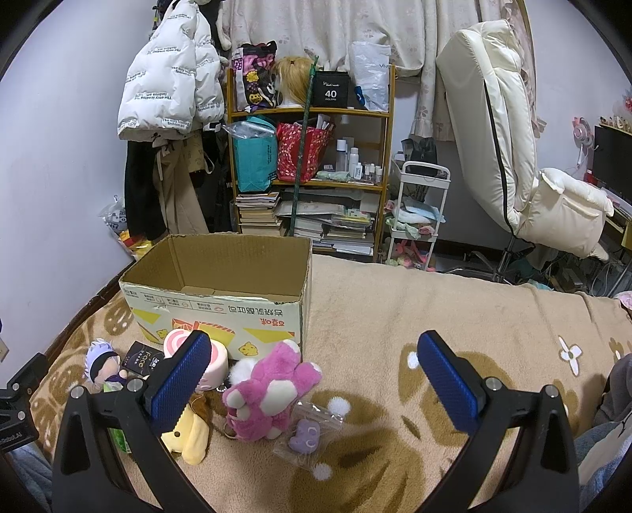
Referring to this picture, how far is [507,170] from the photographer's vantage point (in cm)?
53.1

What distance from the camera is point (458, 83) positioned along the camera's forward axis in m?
0.61

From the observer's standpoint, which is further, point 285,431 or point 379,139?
point 379,139

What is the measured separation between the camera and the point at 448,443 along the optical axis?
0.19m

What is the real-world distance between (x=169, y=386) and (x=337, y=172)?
105.2cm

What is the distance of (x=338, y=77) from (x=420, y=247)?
96.7 centimetres

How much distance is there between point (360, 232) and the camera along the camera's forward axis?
1.13m

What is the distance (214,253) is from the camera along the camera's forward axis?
1.206 ft

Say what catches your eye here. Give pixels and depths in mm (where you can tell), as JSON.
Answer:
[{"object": "white-haired doll", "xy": [101, 365]}, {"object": "white cart", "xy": [415, 213], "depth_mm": 901}, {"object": "open cardboard box", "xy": [221, 304], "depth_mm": 233}, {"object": "crowded shelf", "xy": [312, 174], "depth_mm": 998}, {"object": "yellow plush", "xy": [190, 436], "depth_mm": 176}, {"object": "small bagged purple toy", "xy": [304, 432], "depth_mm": 212}]

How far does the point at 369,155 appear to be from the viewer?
1.10m

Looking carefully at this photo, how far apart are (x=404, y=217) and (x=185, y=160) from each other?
96.5 centimetres

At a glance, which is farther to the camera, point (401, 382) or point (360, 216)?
point (360, 216)

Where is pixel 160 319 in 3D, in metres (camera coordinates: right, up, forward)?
(-0.197, -0.073, 0.262)

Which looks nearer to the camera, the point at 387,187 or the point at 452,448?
the point at 452,448

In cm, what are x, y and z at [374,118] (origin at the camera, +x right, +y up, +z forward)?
(29.0, 70.3, 102.6)

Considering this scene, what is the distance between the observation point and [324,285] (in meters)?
0.44

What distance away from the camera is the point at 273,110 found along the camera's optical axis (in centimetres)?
85.5

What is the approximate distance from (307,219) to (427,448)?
1.02 m
